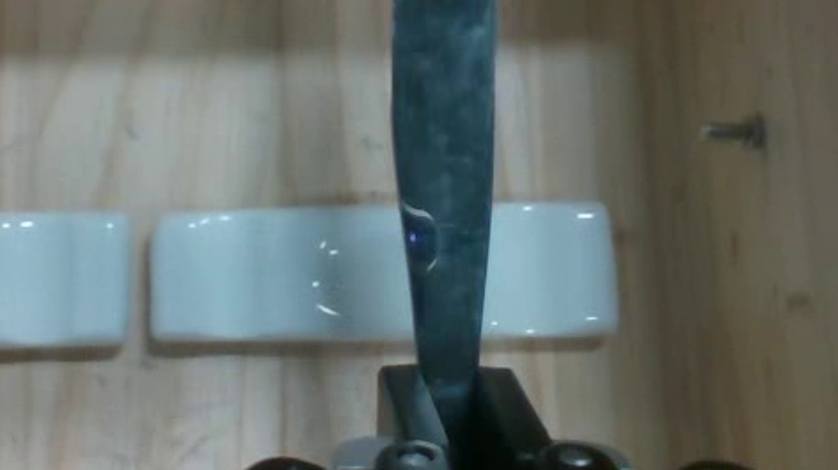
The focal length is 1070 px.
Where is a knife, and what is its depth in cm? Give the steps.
Location: (444, 16)
Edge pixels: (395, 135), (492, 135)
Span in pixels = 492 - 395 = 97 px
Real span ≈ 1.6 cm
Depth = focal length × real span / span in pixels = 1070 × 1.6 / 97 = 17.6 cm
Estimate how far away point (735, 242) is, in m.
0.244
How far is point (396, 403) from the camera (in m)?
0.167
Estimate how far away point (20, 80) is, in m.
0.283
